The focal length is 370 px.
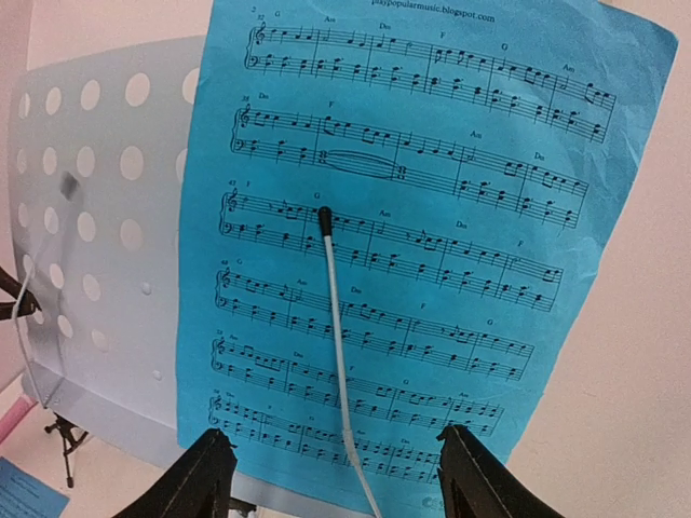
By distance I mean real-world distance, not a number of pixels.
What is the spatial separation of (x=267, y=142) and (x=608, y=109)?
0.520 feet

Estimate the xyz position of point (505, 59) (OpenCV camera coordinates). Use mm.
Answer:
(71, -85, 132)

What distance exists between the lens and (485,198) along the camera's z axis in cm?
15.1

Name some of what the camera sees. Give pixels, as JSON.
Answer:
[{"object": "pink stick", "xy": [10, 418]}]

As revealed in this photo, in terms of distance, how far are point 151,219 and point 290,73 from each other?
4.38 inches

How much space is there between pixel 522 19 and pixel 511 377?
0.566 ft

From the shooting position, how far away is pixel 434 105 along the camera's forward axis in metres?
0.144

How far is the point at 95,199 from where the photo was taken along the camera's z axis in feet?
0.649

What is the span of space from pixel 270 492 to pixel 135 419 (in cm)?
12.0

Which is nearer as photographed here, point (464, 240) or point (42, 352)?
point (464, 240)

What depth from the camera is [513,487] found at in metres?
0.061

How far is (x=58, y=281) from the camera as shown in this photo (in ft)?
0.744

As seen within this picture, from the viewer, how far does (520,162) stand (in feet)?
0.470

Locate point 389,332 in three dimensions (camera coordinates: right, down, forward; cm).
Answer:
(2.5, 3.5, 17.6)

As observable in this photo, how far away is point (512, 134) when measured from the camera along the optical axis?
0.141m

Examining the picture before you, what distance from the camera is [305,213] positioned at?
16.9 cm

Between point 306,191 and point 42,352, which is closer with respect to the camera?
point 306,191

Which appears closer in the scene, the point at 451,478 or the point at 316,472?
the point at 451,478
